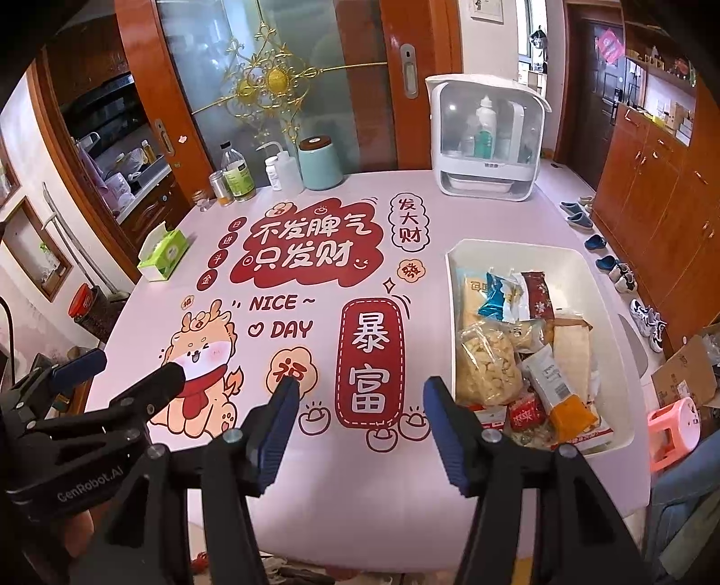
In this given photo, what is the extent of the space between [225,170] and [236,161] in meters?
0.045

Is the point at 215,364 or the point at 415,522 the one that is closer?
the point at 415,522

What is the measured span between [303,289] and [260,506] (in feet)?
1.180

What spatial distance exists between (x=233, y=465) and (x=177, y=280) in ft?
2.136

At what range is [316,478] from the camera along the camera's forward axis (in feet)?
0.958

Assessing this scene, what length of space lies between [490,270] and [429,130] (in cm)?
47.4

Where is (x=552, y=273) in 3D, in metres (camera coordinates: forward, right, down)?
(0.383, 0.327, -0.061)

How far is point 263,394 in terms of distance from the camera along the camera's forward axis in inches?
14.54

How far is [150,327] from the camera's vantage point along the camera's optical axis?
1.593 ft

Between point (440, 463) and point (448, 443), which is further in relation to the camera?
point (440, 463)

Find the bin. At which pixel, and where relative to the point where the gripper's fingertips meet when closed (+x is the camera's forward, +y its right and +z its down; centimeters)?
(578, 281), offset (21.5, 35.4, -8.2)

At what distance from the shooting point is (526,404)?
0.266m

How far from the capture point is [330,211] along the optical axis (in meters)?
0.620

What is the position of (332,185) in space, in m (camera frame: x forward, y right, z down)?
(0.687, -0.075, -0.335)

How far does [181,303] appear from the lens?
20.09 inches

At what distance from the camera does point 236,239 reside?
61.6 centimetres

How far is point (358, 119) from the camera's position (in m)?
0.639

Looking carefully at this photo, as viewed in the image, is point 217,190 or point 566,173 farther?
point 566,173
